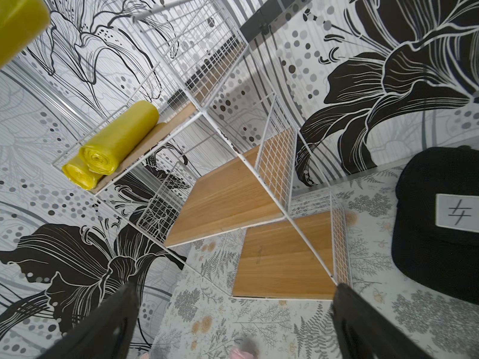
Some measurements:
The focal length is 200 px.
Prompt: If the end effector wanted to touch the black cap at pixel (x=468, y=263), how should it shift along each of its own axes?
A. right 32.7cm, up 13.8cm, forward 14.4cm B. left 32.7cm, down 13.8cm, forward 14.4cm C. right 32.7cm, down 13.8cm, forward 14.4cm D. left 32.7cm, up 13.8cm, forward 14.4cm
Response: C

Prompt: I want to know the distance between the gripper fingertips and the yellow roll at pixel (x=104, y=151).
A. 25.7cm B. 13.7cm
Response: A

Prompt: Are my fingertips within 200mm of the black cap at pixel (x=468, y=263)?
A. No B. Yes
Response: A

